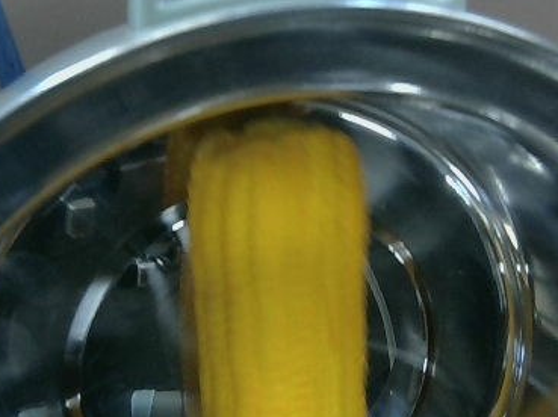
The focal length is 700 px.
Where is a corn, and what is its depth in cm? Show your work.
Location: (277, 201)
Edges: (198, 349), (365, 349)
Size in pixels = 365 - 198 = 167 px
Physical size ≈ 4.6 cm
Distance = focal length × physical size / size in pixels = 700 × 4.6 / 167 = 19.3 cm
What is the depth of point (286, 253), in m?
0.183
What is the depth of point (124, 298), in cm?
23.7
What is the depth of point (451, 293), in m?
0.255
